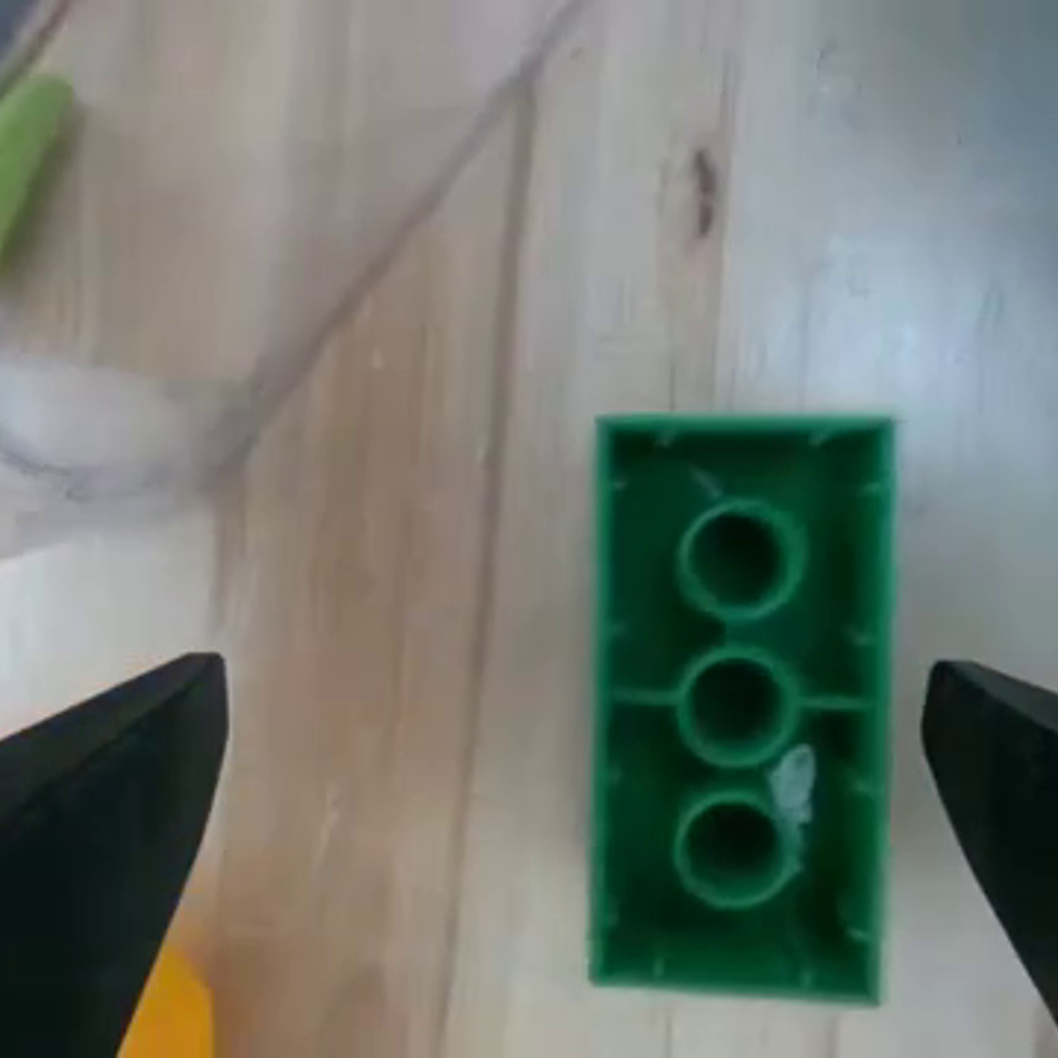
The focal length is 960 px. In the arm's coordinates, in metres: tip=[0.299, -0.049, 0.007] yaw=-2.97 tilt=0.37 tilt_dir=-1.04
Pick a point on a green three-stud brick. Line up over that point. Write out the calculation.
Green three-stud brick: at (745, 706)
Spot straight below the gripper: (591, 671)
Gap right in the picture: about 0.018 m
Gap up in the picture: about -0.001 m
Picture right, in the arm's axes = (cos(yaw), sin(yaw)) = (cos(-2.97), sin(-2.97)) = (-0.985, -0.171)
Picture up, in the arm's axes = (-sin(yaw), cos(yaw)) = (0.171, -0.985)
Move = gap right * picture right + gap up * picture up = 0.018 * (-0.985, -0.171) + (-0.001) * (0.171, -0.985) = (-0.018, -0.002) m
New position = tip + move = (0.299, -0.049) + (-0.018, -0.002) = (0.281, -0.051) m
Length of the move = sqrt((-0.018)^2 + (-0.002)^2) = 0.018 m
Lined up before moving (within 0.02 m)? 0.018 < 0.02, so yes
